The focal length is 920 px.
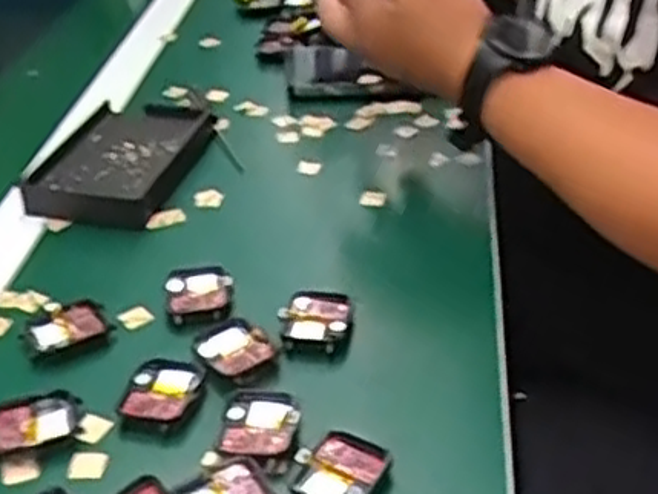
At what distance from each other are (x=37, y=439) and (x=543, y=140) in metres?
0.324

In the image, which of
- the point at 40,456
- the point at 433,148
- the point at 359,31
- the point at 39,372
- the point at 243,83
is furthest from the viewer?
the point at 243,83

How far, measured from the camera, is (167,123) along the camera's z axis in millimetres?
696

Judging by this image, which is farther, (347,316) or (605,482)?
(605,482)

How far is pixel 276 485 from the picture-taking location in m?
0.423

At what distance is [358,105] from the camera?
2.448 feet

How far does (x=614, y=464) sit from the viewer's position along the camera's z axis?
0.636m

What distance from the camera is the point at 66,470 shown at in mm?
443

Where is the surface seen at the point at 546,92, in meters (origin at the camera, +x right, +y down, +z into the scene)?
(0.131, -0.093, 0.553)

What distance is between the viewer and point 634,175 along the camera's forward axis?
0.513m

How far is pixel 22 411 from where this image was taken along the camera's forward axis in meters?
0.468

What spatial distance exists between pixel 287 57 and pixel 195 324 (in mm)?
371

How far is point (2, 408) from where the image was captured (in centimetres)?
47.1

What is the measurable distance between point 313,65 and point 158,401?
0.437 meters

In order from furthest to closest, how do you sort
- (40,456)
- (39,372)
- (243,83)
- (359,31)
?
1. (243,83)
2. (359,31)
3. (39,372)
4. (40,456)

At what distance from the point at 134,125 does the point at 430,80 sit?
9.24 inches

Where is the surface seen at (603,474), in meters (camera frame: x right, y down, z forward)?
(0.190, 0.157, 0.635)

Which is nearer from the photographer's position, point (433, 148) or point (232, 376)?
point (232, 376)

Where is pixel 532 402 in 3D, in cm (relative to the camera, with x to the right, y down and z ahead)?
(14.7, 11.2, 66.5)

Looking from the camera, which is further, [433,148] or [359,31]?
[433,148]

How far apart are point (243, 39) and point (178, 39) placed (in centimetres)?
6.7

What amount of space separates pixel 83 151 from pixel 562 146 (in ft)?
1.125

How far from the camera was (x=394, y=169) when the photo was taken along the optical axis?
2.236ft
